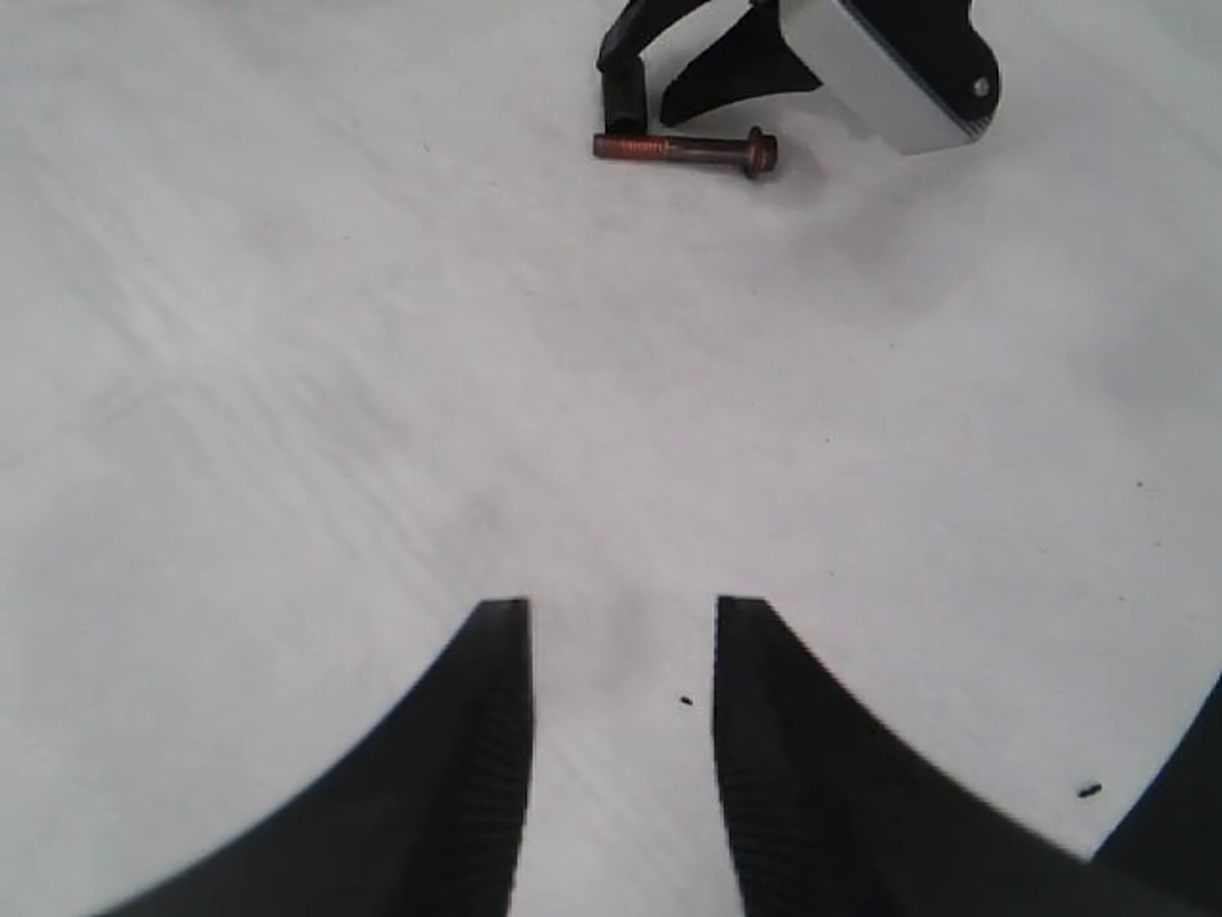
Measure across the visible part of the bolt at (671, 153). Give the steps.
Real size ≈ 7.2 cm
Edges: (594, 153), (778, 153)
Size in the image = 778 - 594 = 184 px
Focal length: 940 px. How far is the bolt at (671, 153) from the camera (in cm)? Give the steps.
Depth = focal length * real size / size in the image = 940 * 7.2 / 184 = 36.8 cm
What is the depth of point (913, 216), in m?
0.39
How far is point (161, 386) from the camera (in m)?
0.30
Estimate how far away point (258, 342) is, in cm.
31.5
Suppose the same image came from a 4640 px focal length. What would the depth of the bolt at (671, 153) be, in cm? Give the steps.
Depth = focal length * real size / size in the image = 4640 * 7.2 / 184 = 181.6 cm
